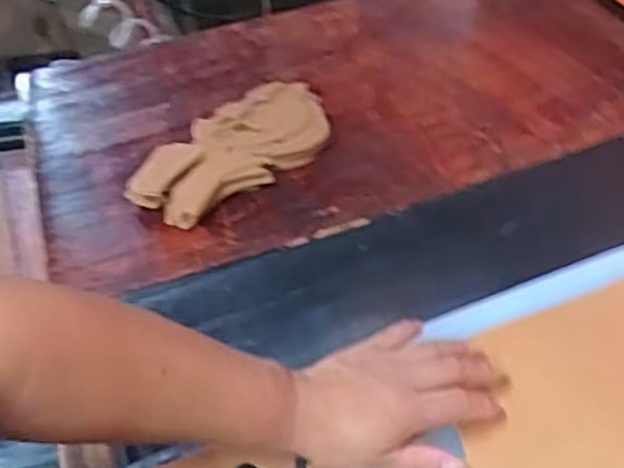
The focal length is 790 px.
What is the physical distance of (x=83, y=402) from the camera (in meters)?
0.386

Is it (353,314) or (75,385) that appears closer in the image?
(75,385)

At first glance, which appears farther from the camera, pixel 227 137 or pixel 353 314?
pixel 227 137

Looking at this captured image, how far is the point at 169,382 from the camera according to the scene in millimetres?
413

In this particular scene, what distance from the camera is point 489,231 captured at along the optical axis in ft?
2.226

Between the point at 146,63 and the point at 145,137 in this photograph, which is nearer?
the point at 145,137

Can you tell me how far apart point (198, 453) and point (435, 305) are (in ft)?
0.686

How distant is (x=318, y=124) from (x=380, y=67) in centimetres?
16.5

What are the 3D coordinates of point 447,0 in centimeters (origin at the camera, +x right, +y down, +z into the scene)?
(17.7, -30.4, 102.9)

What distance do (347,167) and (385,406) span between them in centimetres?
35.8

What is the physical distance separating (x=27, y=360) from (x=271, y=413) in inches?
5.47

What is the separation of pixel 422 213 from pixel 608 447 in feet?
0.926

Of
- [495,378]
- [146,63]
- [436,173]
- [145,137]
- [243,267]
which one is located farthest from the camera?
[146,63]

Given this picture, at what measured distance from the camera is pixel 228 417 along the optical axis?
431mm

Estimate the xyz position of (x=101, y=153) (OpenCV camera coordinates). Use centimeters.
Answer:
(-22.2, -8.5, 85.4)

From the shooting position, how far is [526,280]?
2.006 ft

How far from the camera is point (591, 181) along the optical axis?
0.703 metres

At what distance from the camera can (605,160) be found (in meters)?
0.730

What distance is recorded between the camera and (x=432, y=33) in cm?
98.9

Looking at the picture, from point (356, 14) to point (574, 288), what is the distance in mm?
563

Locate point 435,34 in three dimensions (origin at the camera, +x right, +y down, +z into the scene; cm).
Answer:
(15.4, -24.7, 98.0)

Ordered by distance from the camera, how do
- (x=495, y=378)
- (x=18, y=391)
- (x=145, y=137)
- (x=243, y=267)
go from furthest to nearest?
1. (x=145, y=137)
2. (x=243, y=267)
3. (x=495, y=378)
4. (x=18, y=391)

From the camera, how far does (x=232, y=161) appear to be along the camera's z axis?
76.6 cm
